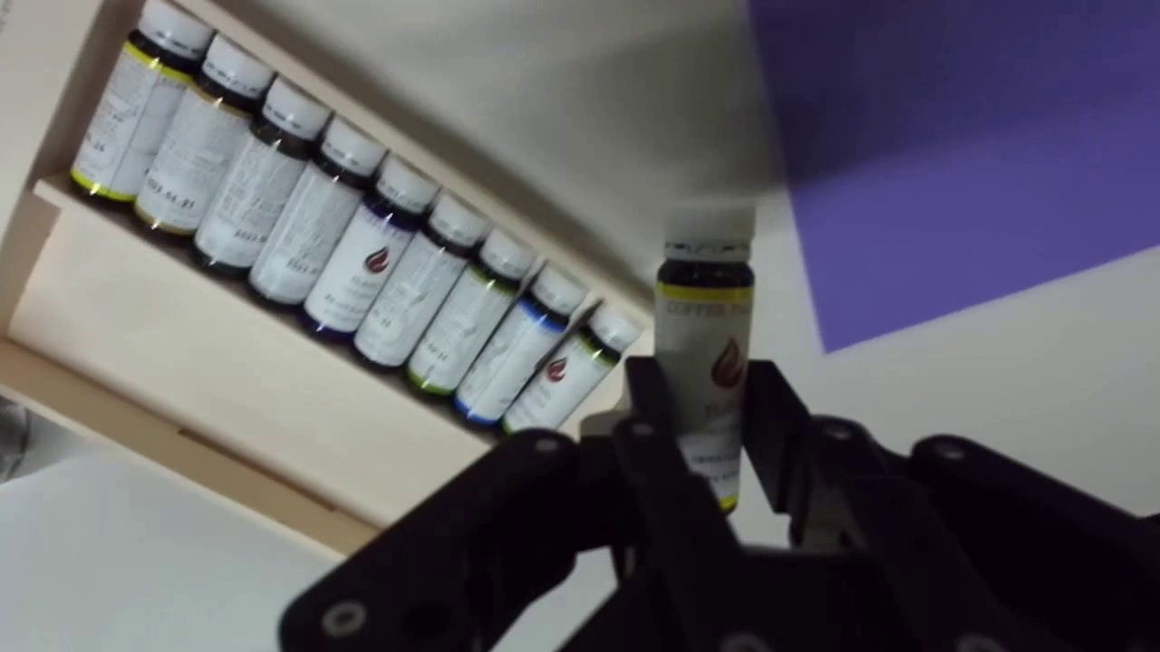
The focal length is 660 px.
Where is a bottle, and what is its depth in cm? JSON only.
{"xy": [703, 334], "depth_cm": 15.8}
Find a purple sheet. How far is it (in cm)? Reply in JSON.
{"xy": [952, 181], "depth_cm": 28.5}
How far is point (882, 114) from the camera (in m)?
0.27
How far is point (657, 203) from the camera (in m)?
0.28
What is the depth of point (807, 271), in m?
0.30
